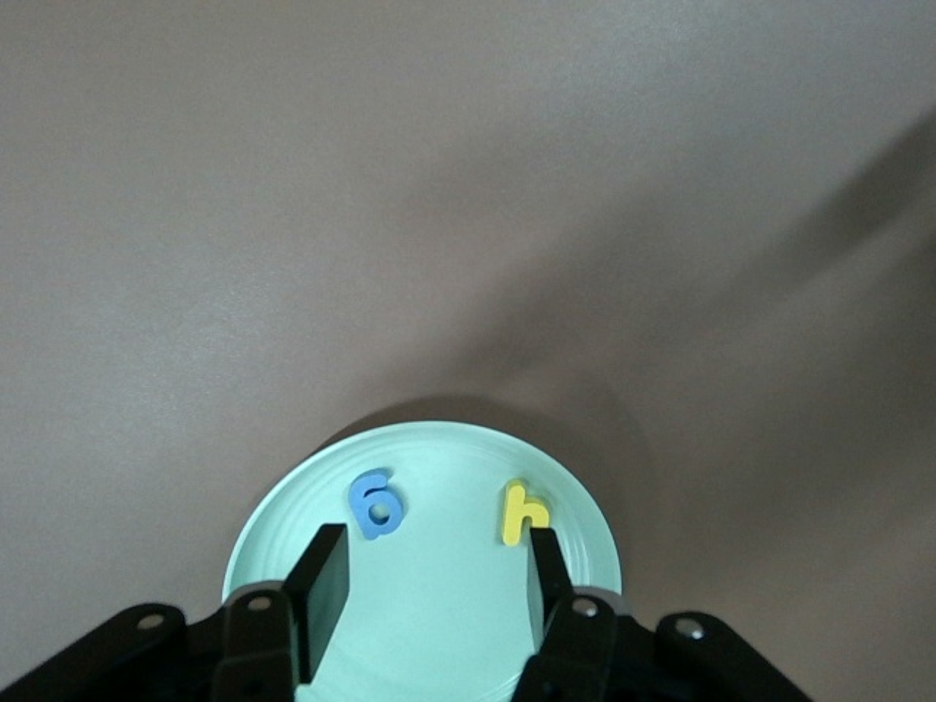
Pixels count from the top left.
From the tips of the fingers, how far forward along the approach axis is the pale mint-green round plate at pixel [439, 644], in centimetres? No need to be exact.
14 centimetres
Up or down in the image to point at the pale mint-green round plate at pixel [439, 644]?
down
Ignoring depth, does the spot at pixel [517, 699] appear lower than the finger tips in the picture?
yes
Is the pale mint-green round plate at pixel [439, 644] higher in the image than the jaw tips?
no
